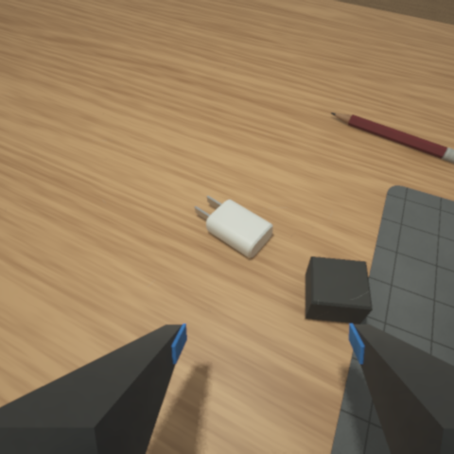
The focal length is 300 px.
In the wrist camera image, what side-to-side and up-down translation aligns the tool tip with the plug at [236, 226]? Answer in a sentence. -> For the TCP to aim directly at the plug at [236, 226], the required in-plane correction is 2.0 cm left and 2.4 cm up.
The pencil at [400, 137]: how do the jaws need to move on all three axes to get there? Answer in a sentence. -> Relative to the gripper's fingertips, the pencil at [400, 137] is positioned 12.1 cm right, 8.7 cm up and 18.0 cm forward.
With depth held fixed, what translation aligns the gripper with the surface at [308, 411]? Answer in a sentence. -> To line the gripper up with the surface at [308, 411], it should move 2.1 cm right and 5.7 cm down.
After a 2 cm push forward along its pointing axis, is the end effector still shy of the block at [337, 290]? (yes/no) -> Yes.
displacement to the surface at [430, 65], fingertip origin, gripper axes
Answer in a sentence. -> To bring the fingertips to the surface at [430, 65], the gripper must move 20.4 cm right, 18.3 cm up and 30.7 cm forward.
